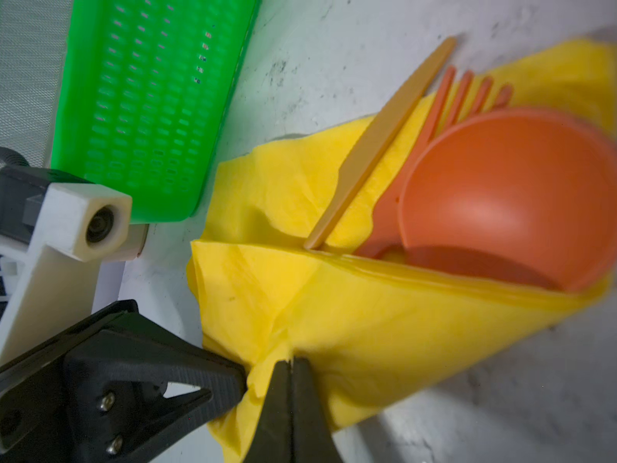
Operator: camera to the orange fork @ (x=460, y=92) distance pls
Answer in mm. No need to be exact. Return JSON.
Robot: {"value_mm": 74}
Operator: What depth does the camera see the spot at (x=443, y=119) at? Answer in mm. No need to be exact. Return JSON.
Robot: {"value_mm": 77}
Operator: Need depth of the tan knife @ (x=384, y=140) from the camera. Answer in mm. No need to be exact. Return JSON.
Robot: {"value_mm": 90}
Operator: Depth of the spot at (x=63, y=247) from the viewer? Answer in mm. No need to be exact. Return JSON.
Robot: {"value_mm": 109}
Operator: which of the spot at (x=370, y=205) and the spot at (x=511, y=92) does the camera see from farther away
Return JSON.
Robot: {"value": "spot at (x=370, y=205)"}
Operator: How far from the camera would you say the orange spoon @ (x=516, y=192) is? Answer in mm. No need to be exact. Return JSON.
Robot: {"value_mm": 58}
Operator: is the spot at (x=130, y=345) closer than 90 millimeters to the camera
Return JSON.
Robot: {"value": false}
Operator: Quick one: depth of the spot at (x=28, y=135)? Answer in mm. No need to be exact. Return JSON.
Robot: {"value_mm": 302}
